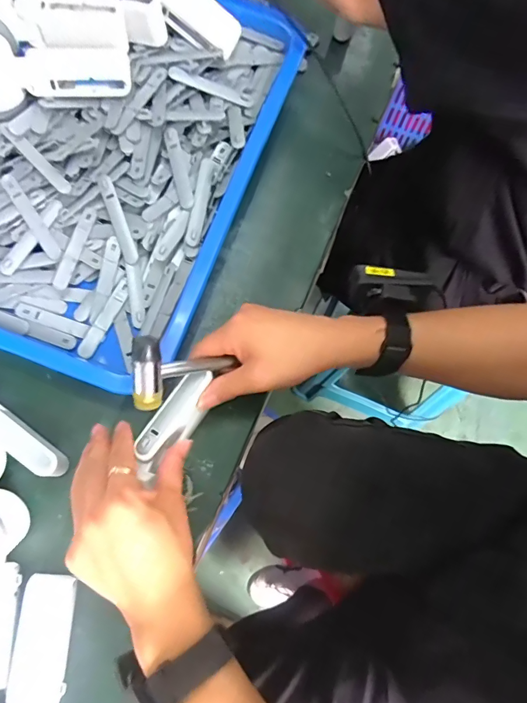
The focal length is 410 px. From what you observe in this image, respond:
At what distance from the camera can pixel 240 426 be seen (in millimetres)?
409

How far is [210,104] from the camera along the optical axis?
0.500 meters

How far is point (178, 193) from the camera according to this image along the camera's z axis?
454 mm

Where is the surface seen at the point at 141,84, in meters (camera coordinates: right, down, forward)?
(-0.137, -0.279, 0.485)

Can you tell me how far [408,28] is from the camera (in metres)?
0.435

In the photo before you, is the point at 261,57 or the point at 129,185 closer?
the point at 129,185

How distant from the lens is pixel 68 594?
0.336 metres

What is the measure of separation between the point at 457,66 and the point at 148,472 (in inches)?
18.00

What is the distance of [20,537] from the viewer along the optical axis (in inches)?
13.25

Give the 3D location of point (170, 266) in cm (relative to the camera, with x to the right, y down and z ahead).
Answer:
(-9.9, -8.1, 43.4)

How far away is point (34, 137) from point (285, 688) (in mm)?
730

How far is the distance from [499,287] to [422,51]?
308 millimetres

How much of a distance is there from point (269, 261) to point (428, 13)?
0.778 feet

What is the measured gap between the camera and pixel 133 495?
27.4cm

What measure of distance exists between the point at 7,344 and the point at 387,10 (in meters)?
0.463

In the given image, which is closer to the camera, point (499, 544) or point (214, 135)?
point (499, 544)

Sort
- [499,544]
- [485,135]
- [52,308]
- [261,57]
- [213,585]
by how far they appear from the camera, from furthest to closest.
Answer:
1. [213,585]
2. [261,57]
3. [485,135]
4. [52,308]
5. [499,544]

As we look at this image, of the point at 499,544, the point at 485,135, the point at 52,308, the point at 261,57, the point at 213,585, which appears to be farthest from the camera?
the point at 213,585

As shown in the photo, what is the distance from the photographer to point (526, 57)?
40.2 centimetres

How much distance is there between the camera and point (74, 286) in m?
0.435

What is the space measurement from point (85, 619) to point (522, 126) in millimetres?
622

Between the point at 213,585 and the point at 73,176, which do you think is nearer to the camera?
the point at 73,176

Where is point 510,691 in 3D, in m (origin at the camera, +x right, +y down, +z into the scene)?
(0.158, 0.220, 0.247)
